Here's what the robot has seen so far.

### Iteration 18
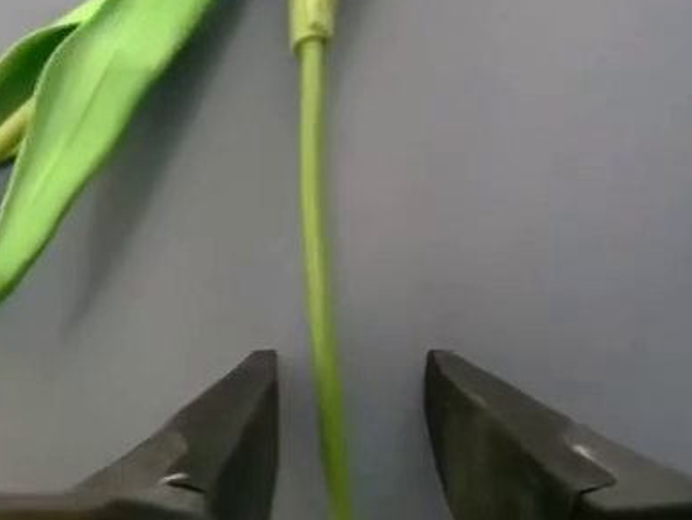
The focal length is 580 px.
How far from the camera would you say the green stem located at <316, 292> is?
approx. 116 millimeters


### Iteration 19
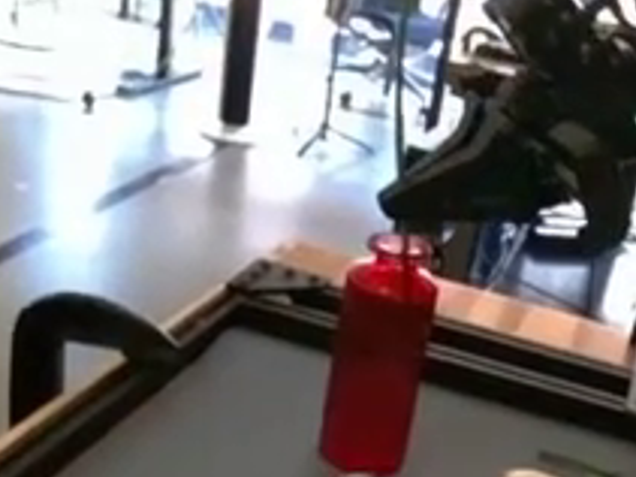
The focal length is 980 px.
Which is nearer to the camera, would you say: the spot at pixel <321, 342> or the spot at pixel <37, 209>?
the spot at pixel <321, 342>

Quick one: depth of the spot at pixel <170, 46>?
approx. 4693 millimeters


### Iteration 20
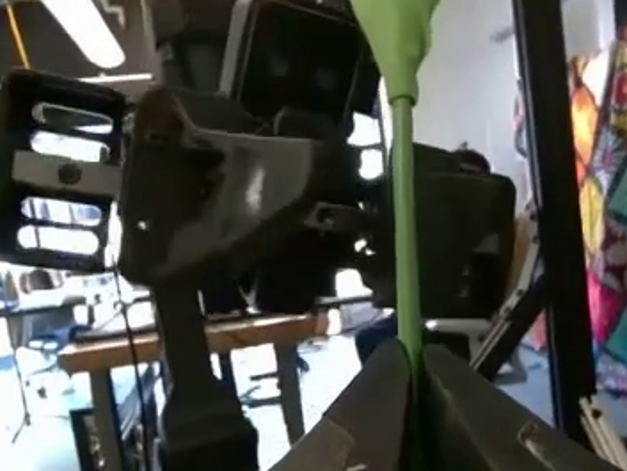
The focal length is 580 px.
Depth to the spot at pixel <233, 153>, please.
approx. 163 millimeters

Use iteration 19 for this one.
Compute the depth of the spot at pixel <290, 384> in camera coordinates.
approx. 637 millimeters

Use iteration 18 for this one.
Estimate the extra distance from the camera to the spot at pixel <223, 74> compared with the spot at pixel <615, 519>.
approx. 78 millimeters


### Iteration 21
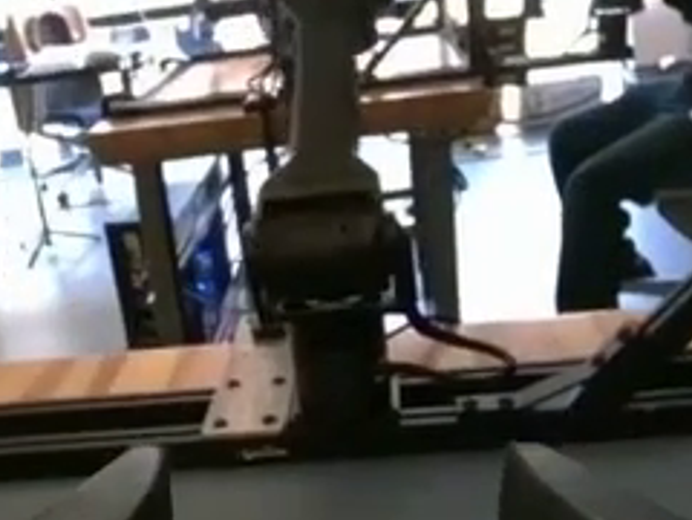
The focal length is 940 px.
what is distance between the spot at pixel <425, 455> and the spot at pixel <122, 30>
approx. 3921 millimeters

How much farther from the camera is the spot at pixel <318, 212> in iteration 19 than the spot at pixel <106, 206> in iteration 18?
3353 millimeters


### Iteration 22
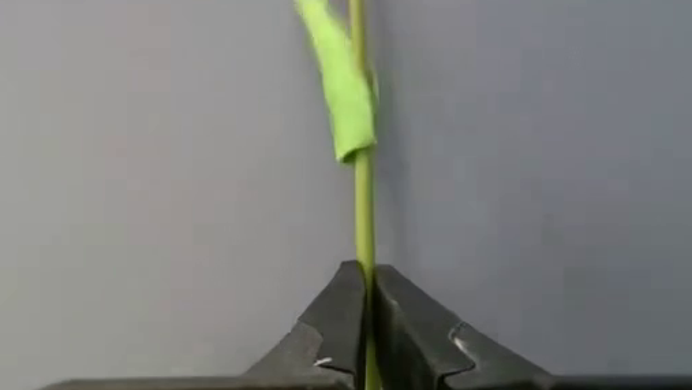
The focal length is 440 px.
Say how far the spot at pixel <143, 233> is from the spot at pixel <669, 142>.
approx. 176 millimeters

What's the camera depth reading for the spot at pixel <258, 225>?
approx. 149 millimeters

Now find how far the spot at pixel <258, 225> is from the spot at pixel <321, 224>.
approx. 22 millimeters

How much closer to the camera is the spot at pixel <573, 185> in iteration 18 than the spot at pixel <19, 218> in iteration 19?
2936 millimeters

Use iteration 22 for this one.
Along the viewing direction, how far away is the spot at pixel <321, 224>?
approx. 147 millimeters


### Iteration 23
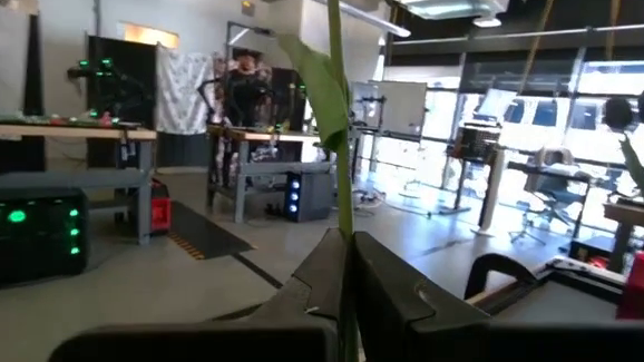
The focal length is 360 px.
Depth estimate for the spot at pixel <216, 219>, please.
approx. 3311 millimeters

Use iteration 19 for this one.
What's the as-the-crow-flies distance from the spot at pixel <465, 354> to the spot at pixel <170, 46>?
approx. 4191 millimeters

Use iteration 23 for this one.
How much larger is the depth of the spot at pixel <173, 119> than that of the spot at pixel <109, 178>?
approx. 2576 millimeters

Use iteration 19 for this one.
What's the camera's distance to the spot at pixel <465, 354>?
approx. 683 millimeters

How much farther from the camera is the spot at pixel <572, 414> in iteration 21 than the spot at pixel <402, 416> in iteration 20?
460 millimeters

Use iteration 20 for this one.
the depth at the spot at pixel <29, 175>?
approx. 176 millimeters

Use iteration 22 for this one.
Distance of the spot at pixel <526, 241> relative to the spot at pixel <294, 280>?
approx. 74 millimeters

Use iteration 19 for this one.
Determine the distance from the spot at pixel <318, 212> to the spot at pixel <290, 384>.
approx. 2846 millimeters

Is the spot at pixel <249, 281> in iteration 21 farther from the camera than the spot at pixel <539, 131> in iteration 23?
no

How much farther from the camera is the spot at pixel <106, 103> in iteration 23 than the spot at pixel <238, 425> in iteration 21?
2049 millimeters

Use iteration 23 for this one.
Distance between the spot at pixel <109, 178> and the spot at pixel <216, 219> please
approx. 1127 millimeters

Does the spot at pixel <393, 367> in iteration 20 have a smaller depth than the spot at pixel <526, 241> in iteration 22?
yes

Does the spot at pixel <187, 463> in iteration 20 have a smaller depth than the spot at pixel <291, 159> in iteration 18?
no

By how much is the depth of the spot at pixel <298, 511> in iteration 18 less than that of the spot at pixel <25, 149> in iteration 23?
2753 millimeters

